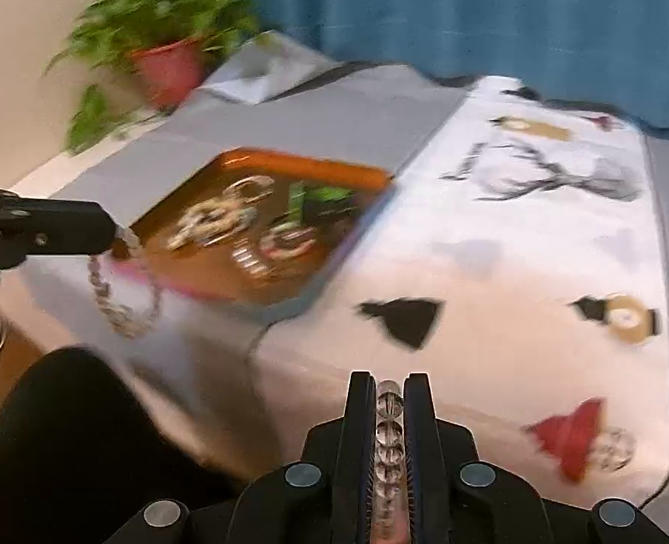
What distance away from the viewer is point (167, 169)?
0.618m

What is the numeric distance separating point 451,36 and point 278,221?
497 mm

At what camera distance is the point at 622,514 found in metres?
0.060

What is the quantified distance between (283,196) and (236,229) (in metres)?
0.079

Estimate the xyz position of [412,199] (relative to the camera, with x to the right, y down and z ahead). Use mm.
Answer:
(84, -79, 487)

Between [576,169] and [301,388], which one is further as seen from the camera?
[576,169]

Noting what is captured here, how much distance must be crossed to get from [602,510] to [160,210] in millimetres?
527

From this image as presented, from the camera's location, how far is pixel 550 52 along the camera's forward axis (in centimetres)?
61.1

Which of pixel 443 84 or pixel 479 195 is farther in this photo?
pixel 443 84

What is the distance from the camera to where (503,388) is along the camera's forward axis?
290mm

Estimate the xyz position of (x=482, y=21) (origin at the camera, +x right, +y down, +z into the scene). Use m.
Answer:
(0.250, -0.444, 0.687)

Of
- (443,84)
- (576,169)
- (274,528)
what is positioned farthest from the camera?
(443,84)

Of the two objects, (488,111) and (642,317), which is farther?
(488,111)

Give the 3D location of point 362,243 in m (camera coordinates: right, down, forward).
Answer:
(0.026, -0.027, 0.433)

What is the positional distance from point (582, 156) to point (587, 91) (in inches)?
7.08

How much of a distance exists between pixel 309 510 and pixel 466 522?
0.029 metres

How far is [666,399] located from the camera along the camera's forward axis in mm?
254

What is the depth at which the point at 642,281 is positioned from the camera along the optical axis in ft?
1.142

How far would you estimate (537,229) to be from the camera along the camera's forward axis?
42.5cm

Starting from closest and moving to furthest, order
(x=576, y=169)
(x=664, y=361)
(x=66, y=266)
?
(x=664, y=361) < (x=66, y=266) < (x=576, y=169)

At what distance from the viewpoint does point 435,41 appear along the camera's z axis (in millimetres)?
728

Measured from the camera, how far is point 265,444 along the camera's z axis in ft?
1.406

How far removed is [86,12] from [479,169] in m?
0.722
